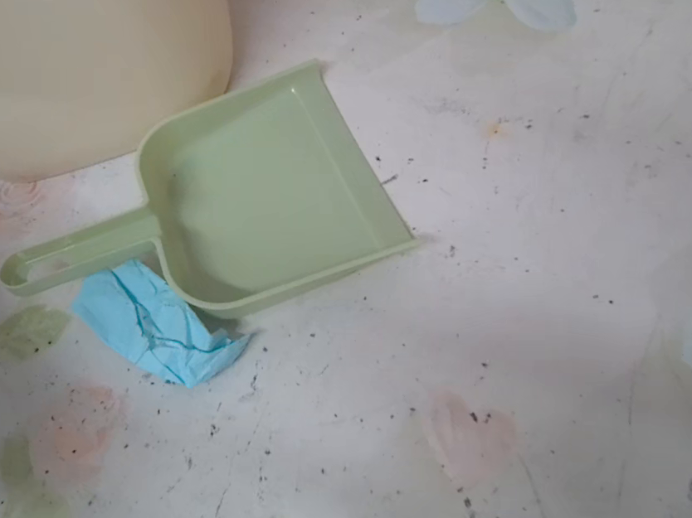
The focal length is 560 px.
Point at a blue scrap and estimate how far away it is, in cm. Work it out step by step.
Position in the image: (157, 326)
Edge pixels: (131, 361), (177, 295)
Span in the image = sqrt((177 - 131)**2 + (361 - 295)**2) = 80 px
True span ~ 3.5 cm
Depth = focal length * true span / span in the image = 560 * 3.5 / 80 = 24.5 cm
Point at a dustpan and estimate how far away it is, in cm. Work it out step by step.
Position in the image: (269, 198)
Edge pixels: (22, 295), (362, 153)
Span in the image = sqrt((362 - 22)**2 + (295 - 153)**2) = 368 px
True span ~ 18.3 cm
Depth = focal length * true span / span in the image = 560 * 18.3 / 368 = 27.8 cm
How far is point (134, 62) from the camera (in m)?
0.274
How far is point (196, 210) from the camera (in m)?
0.303
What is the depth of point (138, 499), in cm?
24.2
